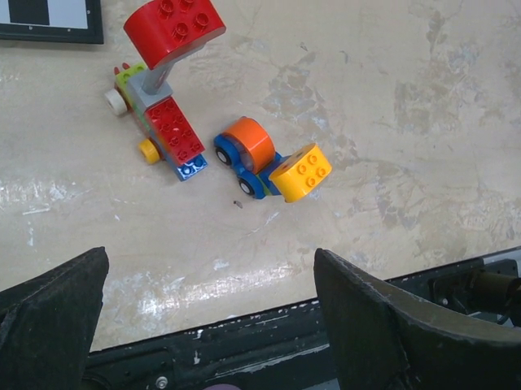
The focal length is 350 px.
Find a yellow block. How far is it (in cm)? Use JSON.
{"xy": [304, 170], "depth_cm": 34.1}
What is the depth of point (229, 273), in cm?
43.5
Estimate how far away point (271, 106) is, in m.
0.46
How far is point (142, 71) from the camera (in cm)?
32.7
